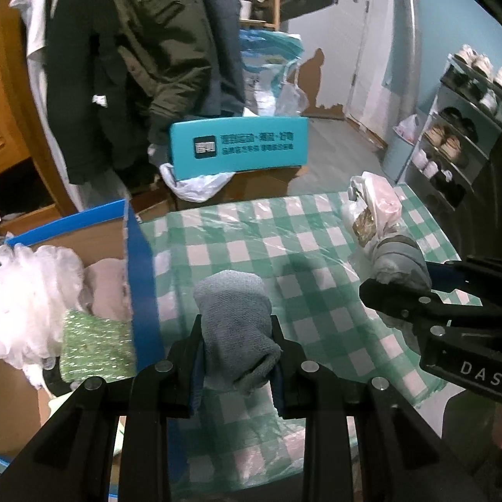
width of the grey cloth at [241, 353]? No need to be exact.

3 cm.

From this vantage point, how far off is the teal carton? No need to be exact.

49 cm.

